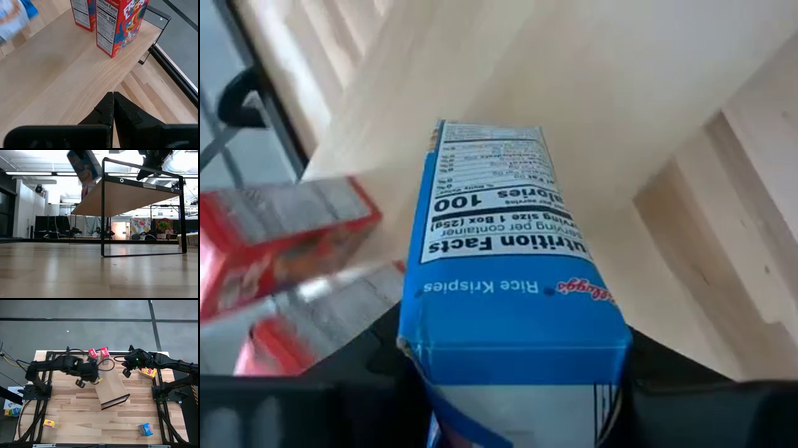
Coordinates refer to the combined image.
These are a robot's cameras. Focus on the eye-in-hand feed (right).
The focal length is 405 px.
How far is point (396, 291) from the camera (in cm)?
25.5
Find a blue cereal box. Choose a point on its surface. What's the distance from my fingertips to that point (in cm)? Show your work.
Where the fingertips would meet: at (494, 297), depth ~ 11.0 cm
Blue cereal box: at (518, 286), depth ~ 7.1 cm
Ahead = object depth - fingertip depth = 7.1 - 11.0 = -3.9 cm
Right of the fingertips ~ 0.1 cm
Down from the fingertips ~ -0.9 cm
Total distance = sqrt(ahead**2 + right**2 + down**2) = sqrt((-3.9)**2 + 0.1**2 + (-0.9)**2) = 4.0 cm
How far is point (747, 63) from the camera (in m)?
0.177
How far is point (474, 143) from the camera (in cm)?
13.1
